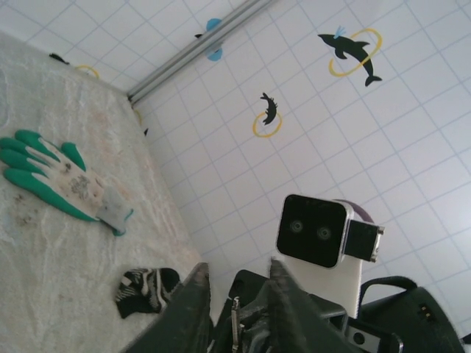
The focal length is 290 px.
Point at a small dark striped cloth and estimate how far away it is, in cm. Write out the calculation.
Location: (147, 288)
Edge pixels: (143, 268), (151, 313)
Span in the image = √((151 − 143)² + (313 − 268)²) = 46 px
Actual span ≈ 7.5 cm
Distance from the camera = focal length × actual span / span in the image = 290 × 7.5 / 46 = 47.3 cm
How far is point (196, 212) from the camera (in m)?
0.80
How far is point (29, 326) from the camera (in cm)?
31.1
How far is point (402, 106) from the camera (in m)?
0.66
